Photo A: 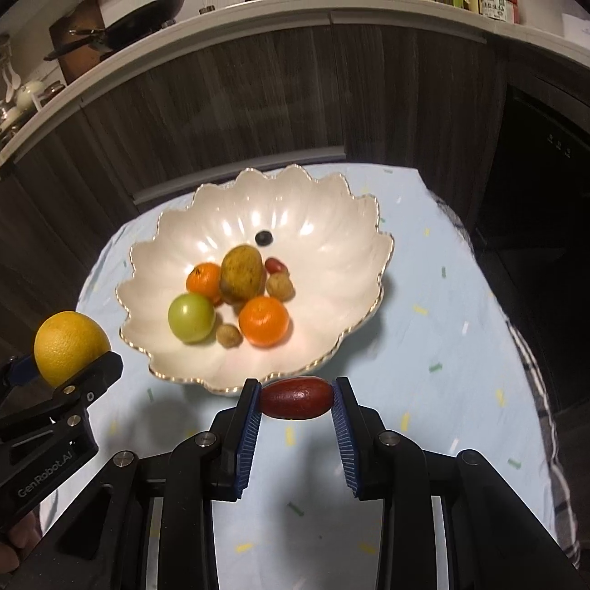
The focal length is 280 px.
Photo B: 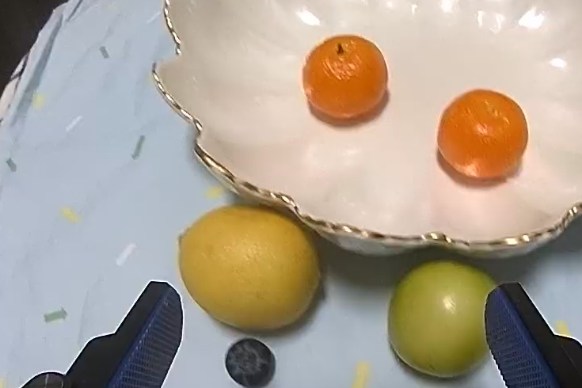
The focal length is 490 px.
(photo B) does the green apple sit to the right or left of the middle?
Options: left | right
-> right
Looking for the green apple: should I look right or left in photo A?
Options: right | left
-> left
